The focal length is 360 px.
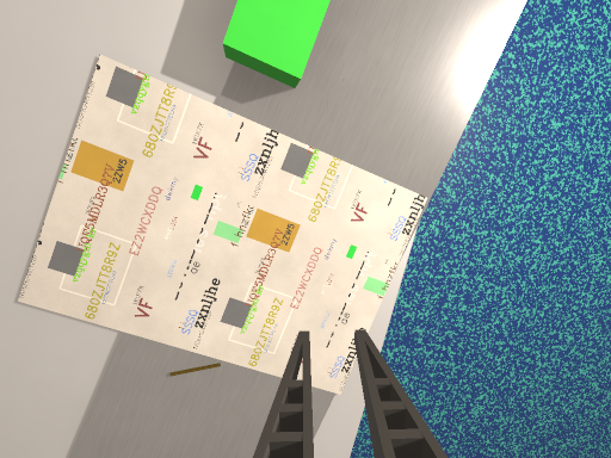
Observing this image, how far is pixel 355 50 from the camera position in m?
0.307

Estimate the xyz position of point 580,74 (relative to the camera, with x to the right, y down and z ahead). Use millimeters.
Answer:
(838, -471, 1108)

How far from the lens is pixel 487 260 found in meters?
1.166

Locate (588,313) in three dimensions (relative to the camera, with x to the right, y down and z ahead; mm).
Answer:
(985, 292, 1263)

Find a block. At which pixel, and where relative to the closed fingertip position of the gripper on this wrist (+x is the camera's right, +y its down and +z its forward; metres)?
(275, 36), offset (-0.033, -0.182, 0.121)

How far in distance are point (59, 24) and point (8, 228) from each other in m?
0.163

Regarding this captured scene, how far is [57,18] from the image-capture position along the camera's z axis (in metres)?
0.272

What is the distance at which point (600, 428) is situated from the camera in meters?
1.362

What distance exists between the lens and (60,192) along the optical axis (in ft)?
0.951

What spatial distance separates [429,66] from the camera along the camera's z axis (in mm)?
319

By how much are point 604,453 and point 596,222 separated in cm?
91.5

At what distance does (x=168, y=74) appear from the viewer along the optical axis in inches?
11.44

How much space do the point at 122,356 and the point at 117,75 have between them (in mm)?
235

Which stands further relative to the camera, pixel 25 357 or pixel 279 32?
pixel 25 357

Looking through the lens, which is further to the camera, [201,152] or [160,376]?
[160,376]

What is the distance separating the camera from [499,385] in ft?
4.123

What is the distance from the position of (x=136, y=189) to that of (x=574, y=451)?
5.861 ft

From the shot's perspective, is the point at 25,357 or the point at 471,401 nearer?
the point at 25,357
